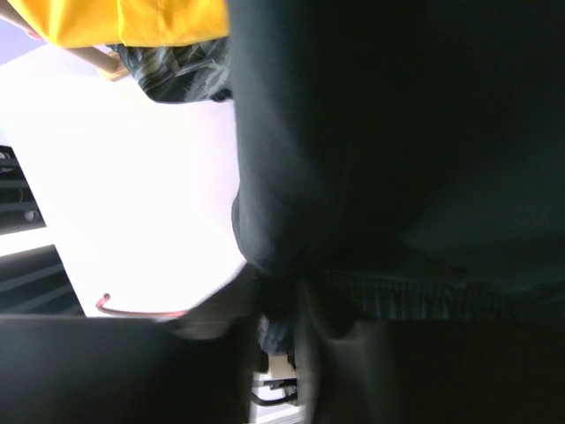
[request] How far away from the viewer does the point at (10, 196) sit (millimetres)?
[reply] Approximately 1579 millimetres.
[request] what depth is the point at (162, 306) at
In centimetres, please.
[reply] Around 85.0 centimetres.
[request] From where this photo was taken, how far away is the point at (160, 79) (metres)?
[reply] 0.302 metres, roughly.
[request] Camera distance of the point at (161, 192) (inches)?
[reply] Looks like 31.7 inches.
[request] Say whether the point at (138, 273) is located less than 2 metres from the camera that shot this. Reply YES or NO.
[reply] YES
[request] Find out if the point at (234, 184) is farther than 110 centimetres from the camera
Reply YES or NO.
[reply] NO
